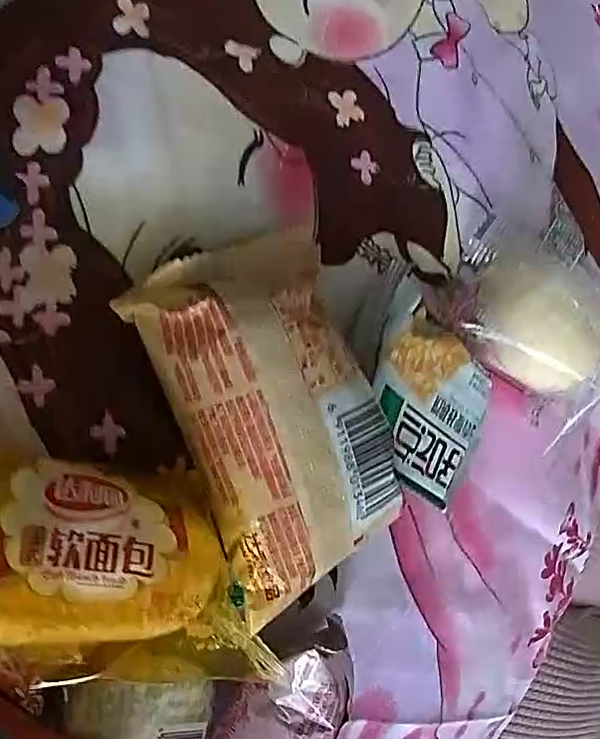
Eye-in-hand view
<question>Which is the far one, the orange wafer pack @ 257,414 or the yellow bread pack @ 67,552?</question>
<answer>The orange wafer pack.</answer>
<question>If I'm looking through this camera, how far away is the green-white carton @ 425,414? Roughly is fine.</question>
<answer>8 inches.</answer>
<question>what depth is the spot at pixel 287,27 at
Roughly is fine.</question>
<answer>7 inches.</answer>
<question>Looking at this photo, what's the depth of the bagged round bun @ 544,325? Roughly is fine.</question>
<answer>8 inches.</answer>
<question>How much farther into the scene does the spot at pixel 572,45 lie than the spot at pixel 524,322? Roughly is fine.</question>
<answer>2 inches.</answer>
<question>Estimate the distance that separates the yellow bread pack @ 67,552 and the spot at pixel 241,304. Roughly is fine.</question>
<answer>3 inches.</answer>
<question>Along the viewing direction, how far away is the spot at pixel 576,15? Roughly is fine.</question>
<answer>11 inches.</answer>
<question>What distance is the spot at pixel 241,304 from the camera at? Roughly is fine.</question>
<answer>6 inches.</answer>
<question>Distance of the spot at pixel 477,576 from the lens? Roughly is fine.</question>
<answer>11 inches.</answer>
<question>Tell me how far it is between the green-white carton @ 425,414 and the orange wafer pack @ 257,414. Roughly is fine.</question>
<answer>3 inches.</answer>
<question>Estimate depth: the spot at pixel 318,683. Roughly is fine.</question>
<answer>6 inches.</answer>
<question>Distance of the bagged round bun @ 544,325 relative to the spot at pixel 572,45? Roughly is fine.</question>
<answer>7 inches.</answer>
